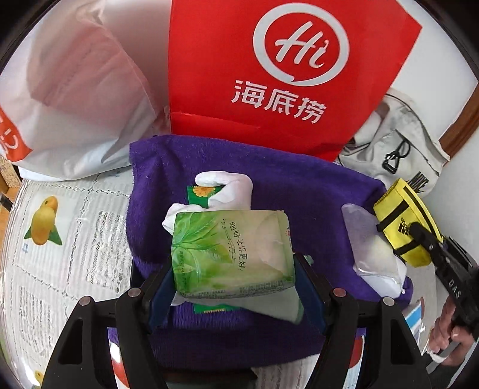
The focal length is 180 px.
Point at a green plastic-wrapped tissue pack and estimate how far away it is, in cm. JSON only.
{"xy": [225, 254], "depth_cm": 10.0}
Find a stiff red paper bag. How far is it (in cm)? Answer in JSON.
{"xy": [278, 74], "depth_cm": 12.9}
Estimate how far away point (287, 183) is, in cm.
21.8
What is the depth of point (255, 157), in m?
0.196
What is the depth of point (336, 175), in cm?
22.1
